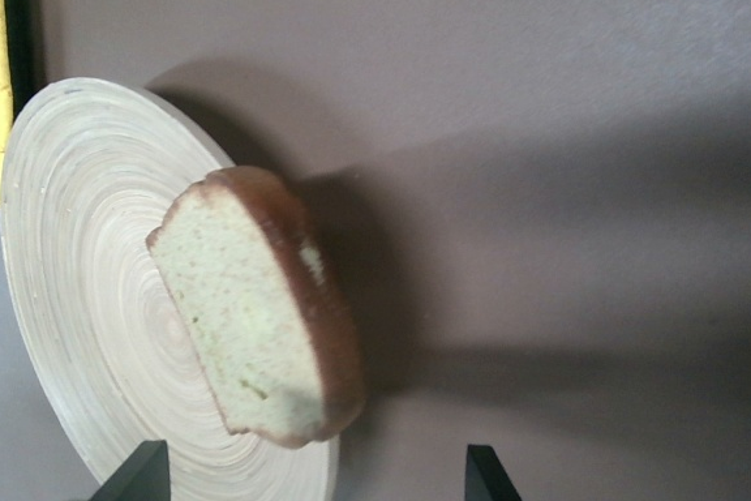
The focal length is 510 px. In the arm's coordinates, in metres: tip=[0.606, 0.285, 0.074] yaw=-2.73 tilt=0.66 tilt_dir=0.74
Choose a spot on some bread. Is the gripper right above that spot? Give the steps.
Bread: pixel (260, 337)
Where the gripper would land: (361, 423)
Gap right in the image ~ -0.041 m
Gap up in the image ~ 0.026 m
Image right, in the arm's axes = (cos(yaw), sin(yaw)) = (cos(-2.73), sin(-2.73)) = (-0.916, -0.400)
Image up, in the arm's axes = (-sin(yaw), cos(yaw)) = (0.400, -0.916)
Move = gap right * image right + gap up * image up = -0.041 * (-0.916, -0.400) + 0.026 * (0.400, -0.916) = (0.048, -0.007) m
Target = tip + move = (0.606, 0.285) + (0.048, -0.007) = (0.654, 0.278) m
Distance to move = sqrt(0.048**2 + (-0.007)**2) = 0.049 m
Lined up (within 0.02 m)? 0.049 >= 0.02, so no
